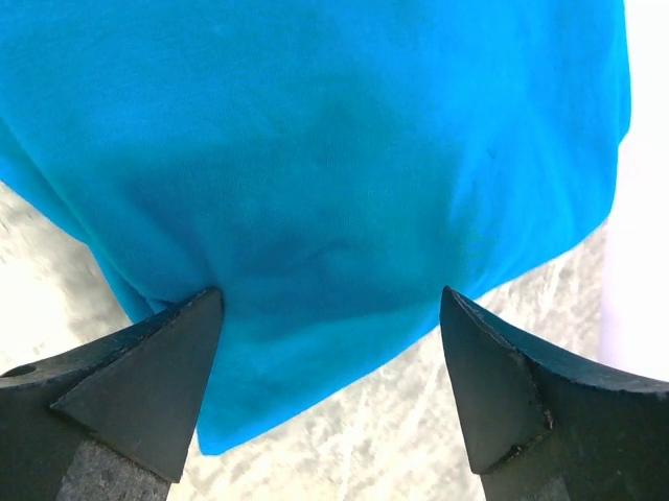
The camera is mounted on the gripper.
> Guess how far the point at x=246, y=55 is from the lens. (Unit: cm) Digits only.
12.6
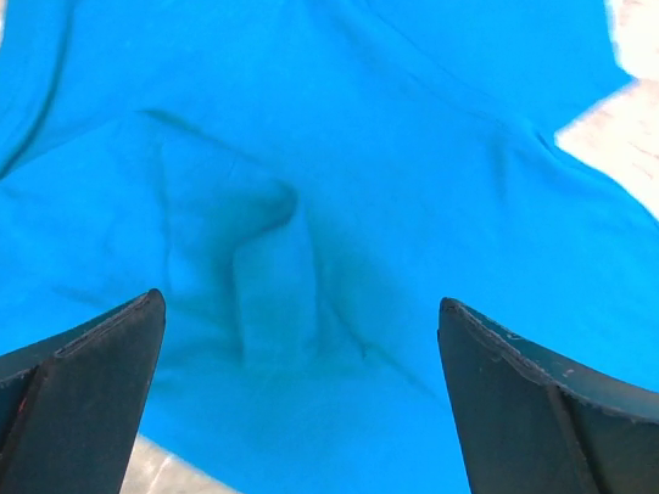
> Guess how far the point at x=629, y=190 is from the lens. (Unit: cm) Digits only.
33.5
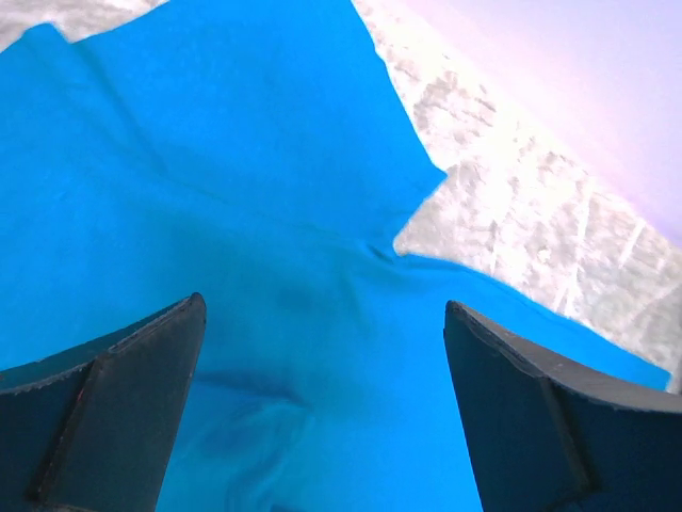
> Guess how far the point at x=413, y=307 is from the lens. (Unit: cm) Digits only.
28.8
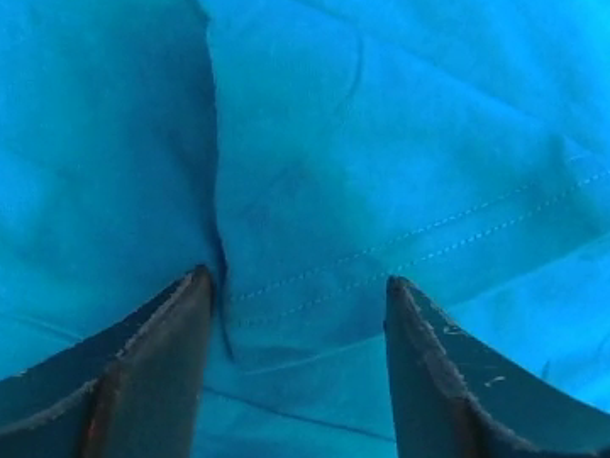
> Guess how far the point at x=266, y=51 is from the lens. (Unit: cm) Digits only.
14.5
